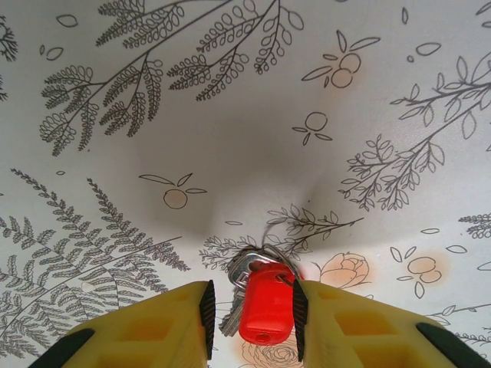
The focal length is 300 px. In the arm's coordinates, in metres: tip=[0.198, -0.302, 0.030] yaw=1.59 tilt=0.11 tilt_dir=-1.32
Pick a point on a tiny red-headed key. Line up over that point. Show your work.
Tiny red-headed key: pixel (266, 320)
Where the gripper would land: (258, 259)
Offset right in the picture ≈ 0.003 m
Offset up in the picture ≈ -0.030 m
Picture right, in the arm's axes = (cos(yaw), sin(yaw)) = (cos(1.59), sin(1.59)) = (-0.019, 1.000)
Picture up, in the arm's axes = (-sin(yaw), cos(yaw)) = (-1.000, -0.019)
Move = offset right * picture right + offset up * picture up = 0.003 * (-0.019, 1.000) + (-0.030) * (-1.000, -0.019) = (0.030, 0.004) m
Goal = tip + move = (0.198, -0.302) + (0.030, 0.004) = (0.228, -0.298) m
Length of the move = sqrt(0.030^2 + 0.004^2) = 0.030 m
Already lined up (within 0.02 m)? 0.030 >= 0.02, so no
